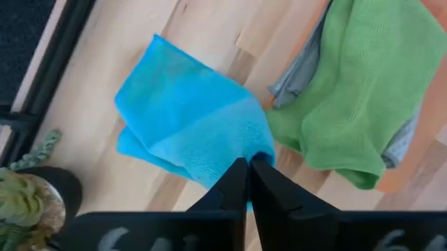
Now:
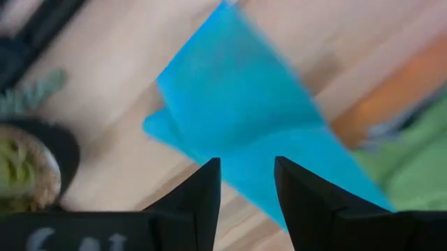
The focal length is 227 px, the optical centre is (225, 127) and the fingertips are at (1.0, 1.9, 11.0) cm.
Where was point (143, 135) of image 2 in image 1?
[124, 157]
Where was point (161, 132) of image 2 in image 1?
[132, 149]
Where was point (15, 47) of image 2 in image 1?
[21, 119]
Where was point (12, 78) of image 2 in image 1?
[24, 144]
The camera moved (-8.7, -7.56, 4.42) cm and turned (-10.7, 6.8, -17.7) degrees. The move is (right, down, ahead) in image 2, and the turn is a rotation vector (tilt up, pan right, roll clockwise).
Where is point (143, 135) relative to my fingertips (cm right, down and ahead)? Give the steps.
Same point in image 1: (124, 157)
Lens distortion: small
Corrected for the turn = (124, 157) rotated by (10.7, -6.8, 17.7) degrees = (91, 77)
Shift in y = 77 − 135 = -58 px
Pixels from centre = 77 − 127 = -50 px
Depth = (focal length × move down − pixels from centre × move ahead) ÷ shift = (227 × (-7.56) − (-50) × 4.42) ÷ (-58) = (-1716.12 − (-221)) ÷ (-58) = -1495.12 ÷ (-58) = 25.8 cm
Right of the camera = (x − centre x) × depth ÷ focal length = (143 − 225) × 25.8 ÷ 227 = -9.3 cm
Down from the camera = (y − centre y) × depth ÷ focal length = (135 − 127) × 25.8 ÷ 227 = 0.9 cm
From the fingertips = (right, down, depth) − fingertips = (-9.3, 0.9, 25.8) − (1.0, 1.9, 11.0) = (-10.3, -1.0, 14.8) cm
Between the fingers? no
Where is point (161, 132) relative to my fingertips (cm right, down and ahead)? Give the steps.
Same point in image 1: (132, 149)
Lens distortion: small
Corrected for the turn = (132, 149) rotated by (10.7, -6.8, 17.7) degrees = (102, 71)
Shift in y = 71 − 132 = -61 px
Pixels from centre = 71 − 127 = -56 px
Depth = (focal length × move down − pixels from centre × move ahead) ÷ shift = (227 × (-7.56) − (-56) × 4.42) ÷ (-61) = (-1716.12 − (-247.52)) ÷ (-61) = -1468.6 ÷ (-61) = 24.1 cm
Right of the camera = (x − centre x) × depth ÷ focal length = (161 − 225) × 24.1 ÷ 227 = -6.8 cm
Down from the camera = (y − centre y) × depth ÷ focal length = (132 − 127) × 24.1 ÷ 227 = 0.5 cm
From the fingertips = (right, down, depth) − fingertips = (-6.8, 0.5, 24.1) − (1.0, 1.9, 11.0) = (-7.8, -1.4, 13.1) cm
Between the fingers? no
